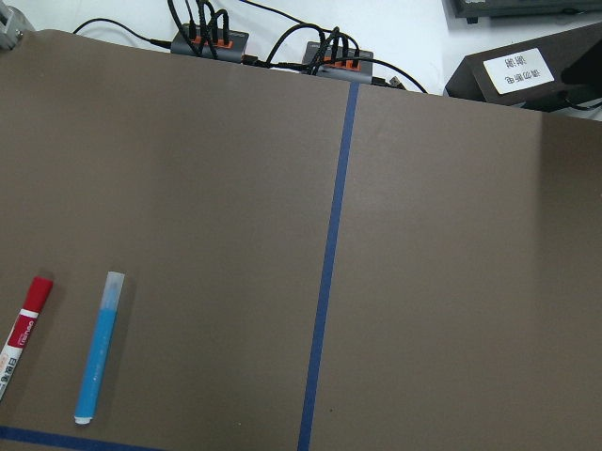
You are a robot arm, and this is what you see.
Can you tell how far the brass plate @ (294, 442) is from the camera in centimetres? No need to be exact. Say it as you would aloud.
Can't see any brass plate.
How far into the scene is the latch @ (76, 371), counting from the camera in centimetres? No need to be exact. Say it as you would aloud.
Not in frame.
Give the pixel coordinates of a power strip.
(235, 45)
